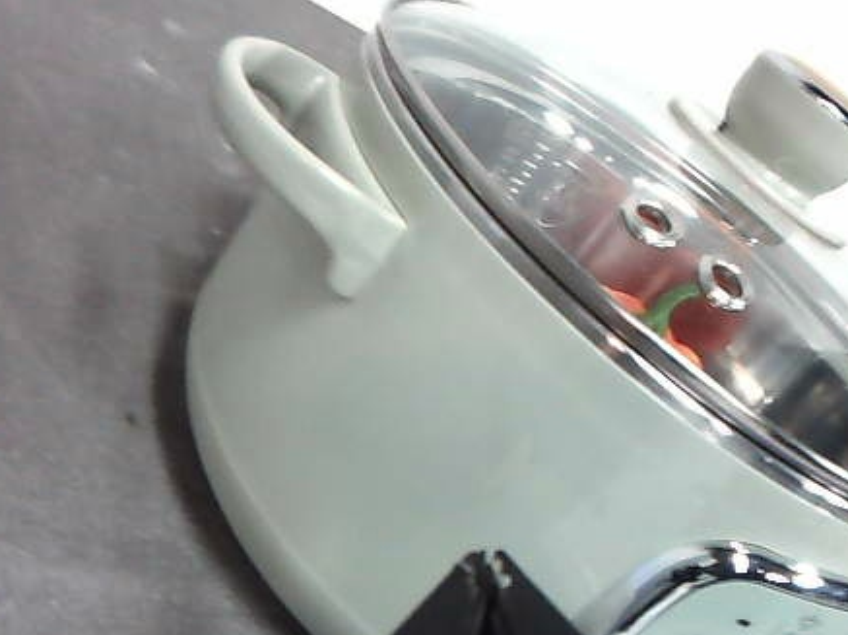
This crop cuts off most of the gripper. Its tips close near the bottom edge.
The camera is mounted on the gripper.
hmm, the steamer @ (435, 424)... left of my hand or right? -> Left.
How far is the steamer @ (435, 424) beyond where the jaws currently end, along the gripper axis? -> 0.084 meters.
